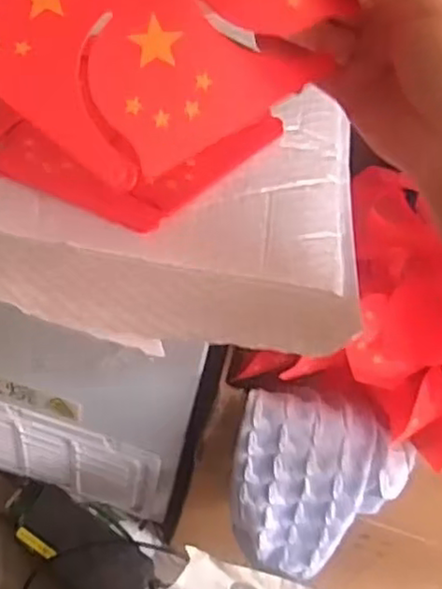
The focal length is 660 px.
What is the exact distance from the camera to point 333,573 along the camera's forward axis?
82.8 centimetres

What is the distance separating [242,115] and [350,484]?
1.219 ft

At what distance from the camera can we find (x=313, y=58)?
294mm

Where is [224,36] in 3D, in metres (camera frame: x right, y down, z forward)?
(0.001, -0.106, 0.263)

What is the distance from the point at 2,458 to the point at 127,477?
0.585ft

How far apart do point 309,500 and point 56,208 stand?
1.135 ft

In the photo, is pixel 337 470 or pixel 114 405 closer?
pixel 337 470

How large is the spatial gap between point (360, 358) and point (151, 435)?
285 millimetres

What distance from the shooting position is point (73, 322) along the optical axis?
12.79 inches

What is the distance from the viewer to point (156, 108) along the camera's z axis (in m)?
0.258

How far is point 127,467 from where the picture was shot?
0.759m

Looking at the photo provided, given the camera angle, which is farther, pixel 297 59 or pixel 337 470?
pixel 337 470

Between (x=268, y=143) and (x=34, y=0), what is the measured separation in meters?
0.200

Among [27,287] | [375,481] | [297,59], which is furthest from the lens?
[375,481]

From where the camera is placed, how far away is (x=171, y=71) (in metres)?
0.259

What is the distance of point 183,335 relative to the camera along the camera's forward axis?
332mm

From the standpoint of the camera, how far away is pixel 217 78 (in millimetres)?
264

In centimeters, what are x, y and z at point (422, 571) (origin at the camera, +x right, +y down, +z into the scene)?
(19.8, 27.7, 74.6)

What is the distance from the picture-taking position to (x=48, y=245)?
351mm

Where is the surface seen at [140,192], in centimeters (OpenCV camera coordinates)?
(-4.7, -5.9, 37.1)

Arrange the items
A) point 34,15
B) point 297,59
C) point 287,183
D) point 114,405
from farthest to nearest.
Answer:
1. point 114,405
2. point 287,183
3. point 297,59
4. point 34,15

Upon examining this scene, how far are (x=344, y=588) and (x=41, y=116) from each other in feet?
2.394

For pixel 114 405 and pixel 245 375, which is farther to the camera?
pixel 114 405
